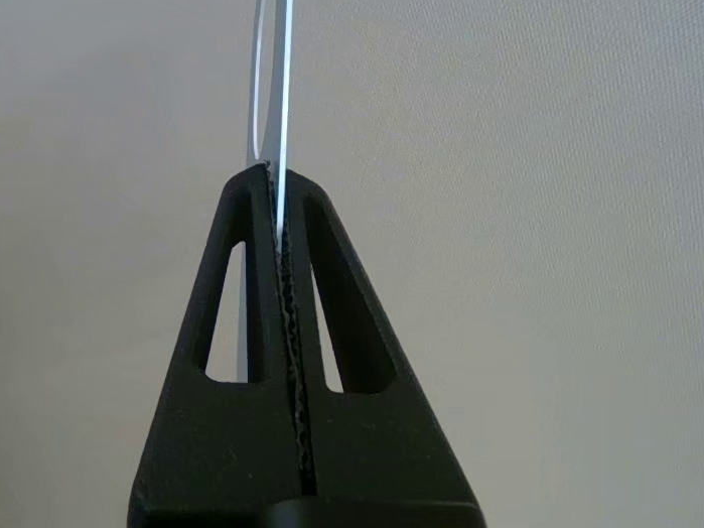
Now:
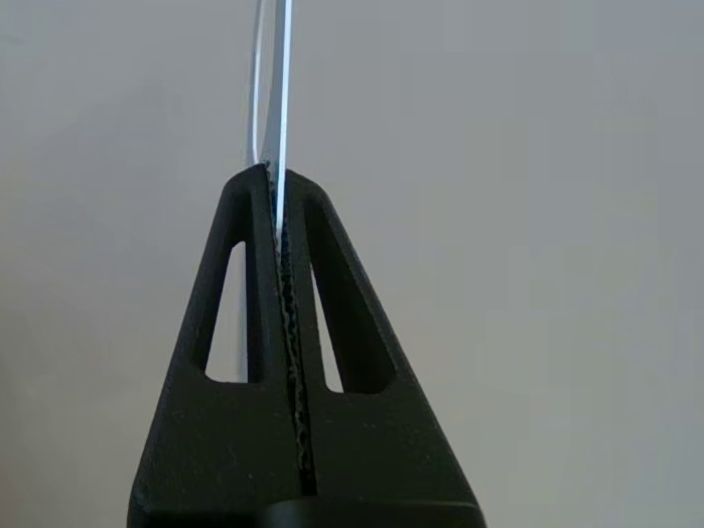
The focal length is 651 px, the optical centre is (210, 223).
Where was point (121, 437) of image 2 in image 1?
[73, 389]
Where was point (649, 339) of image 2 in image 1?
[605, 281]
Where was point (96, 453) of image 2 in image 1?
[46, 406]
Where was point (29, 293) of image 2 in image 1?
out of view
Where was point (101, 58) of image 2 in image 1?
out of view
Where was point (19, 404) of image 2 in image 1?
out of view
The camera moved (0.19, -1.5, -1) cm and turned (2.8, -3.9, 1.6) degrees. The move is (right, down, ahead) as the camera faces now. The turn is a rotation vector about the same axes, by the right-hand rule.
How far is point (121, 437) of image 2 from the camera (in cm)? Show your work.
Same point in image 1: (73, 389)
Lens distortion: small
With the camera's turn undone = (73, 389) rotated by (-2.8, 3.9, -1.6) degrees = (122, 424)
Disparity in y = 424 - 437 = -13 px
Pixels from centre = 424 - 223 = 201 px
Depth = (focal length * move down - pixels from centre * move ahead) / disparity = (651 * (-1.5) - 201 * (-1)) / (-13) = (-976.5 - (-201)) / (-13) = -775.5 / (-13) = 59.7 cm
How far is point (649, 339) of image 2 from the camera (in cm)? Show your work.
Same point in image 1: (605, 281)
Lens distortion: small
With the camera's turn undone = (605, 281) rotated by (-2.8, 3.9, -1.6) degrees = (673, 304)
Disparity in y = 304 - 339 = -35 px
Pixels from centre = 304 - 223 = 81 px
Depth = (focal length * move down - pixels from centre * move ahead) / disparity = (651 * (-1.5) - 81 * (-1)) / (-35) = (-976.5 - (-81)) / (-35) = -895.5 / (-35) = 25.6 cm
